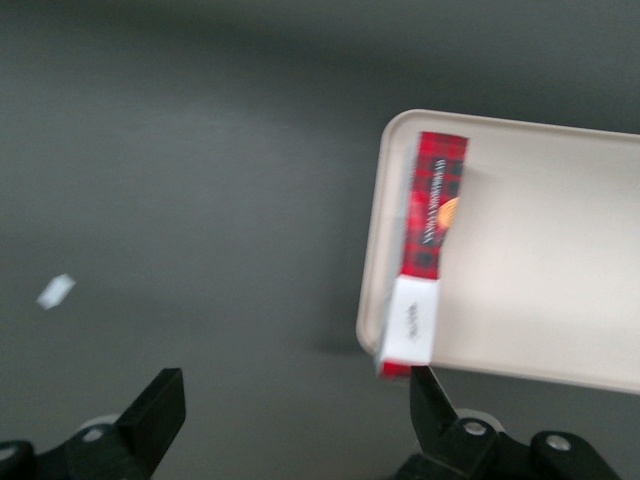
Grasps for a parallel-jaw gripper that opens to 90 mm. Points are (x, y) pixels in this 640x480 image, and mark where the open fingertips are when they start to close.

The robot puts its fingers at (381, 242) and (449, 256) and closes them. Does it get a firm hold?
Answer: Yes

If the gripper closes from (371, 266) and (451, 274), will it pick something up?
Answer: Yes

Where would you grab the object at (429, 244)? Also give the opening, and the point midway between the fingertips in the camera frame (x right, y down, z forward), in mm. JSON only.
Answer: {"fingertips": [[382, 253], [446, 262]], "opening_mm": 56, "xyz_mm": [79, 11, 335]}

